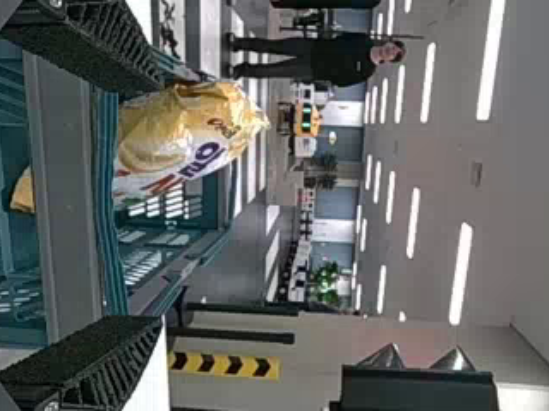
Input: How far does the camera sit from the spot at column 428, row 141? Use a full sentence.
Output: From the viewpoint of this photo, the spot at column 428, row 141 is 226.4 in away.
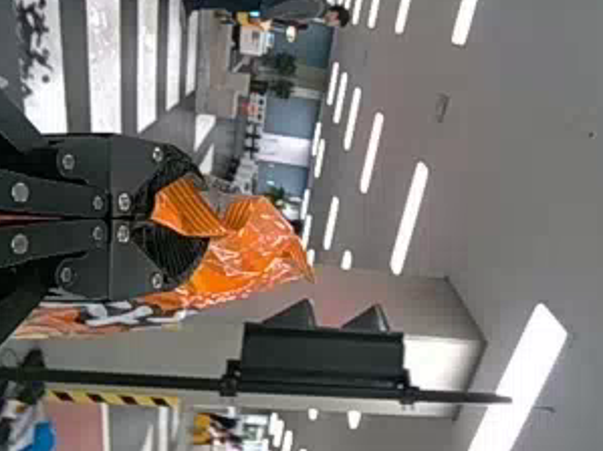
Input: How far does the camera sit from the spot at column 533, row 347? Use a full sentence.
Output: From the viewpoint of this photo, the spot at column 533, row 347 is 88.6 in away.
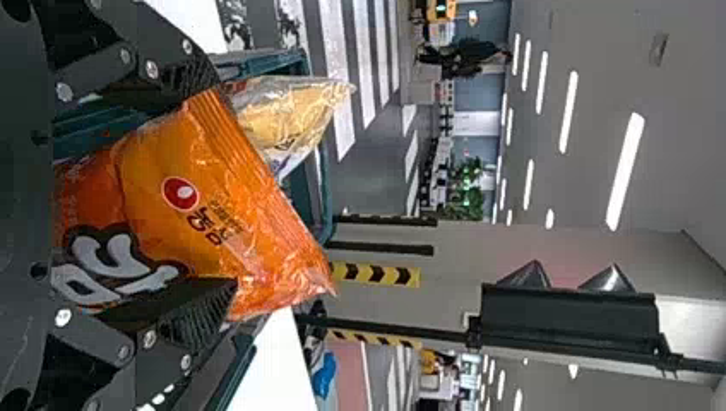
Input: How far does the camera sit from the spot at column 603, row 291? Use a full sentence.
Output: From the viewpoint of this photo, the spot at column 603, row 291 is 63.8 in away.
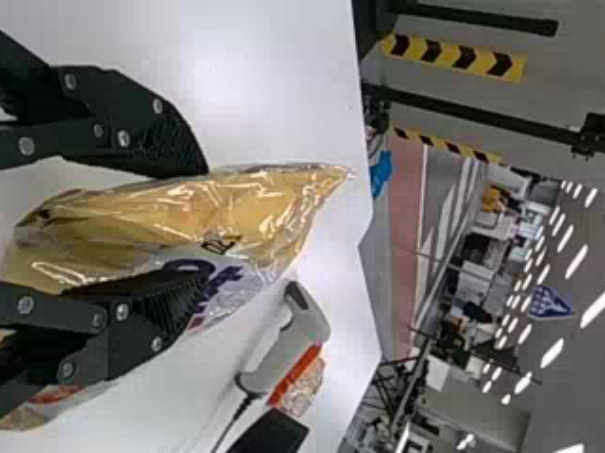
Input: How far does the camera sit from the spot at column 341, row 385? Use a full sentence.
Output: From the viewpoint of this photo, the spot at column 341, row 385 is 51.4 in away.
